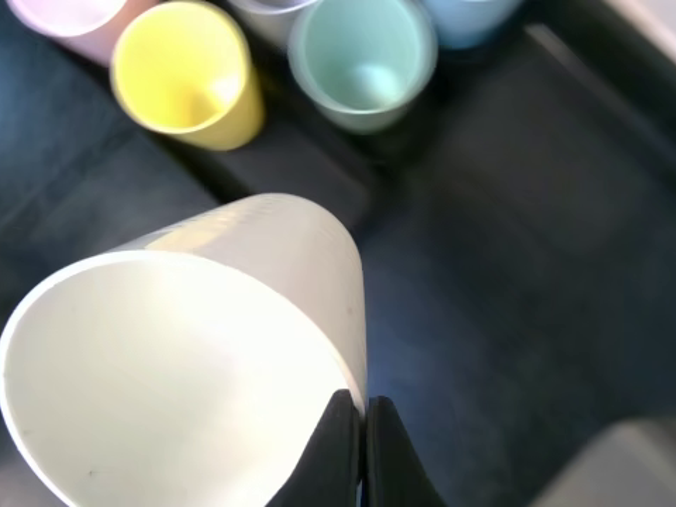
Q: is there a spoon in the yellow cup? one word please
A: no
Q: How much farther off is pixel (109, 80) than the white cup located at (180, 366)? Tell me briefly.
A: Something like 8.9 in.
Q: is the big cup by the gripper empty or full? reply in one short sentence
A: it looks empty.
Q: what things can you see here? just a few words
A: several colored cups, a black gripper, a dark surface
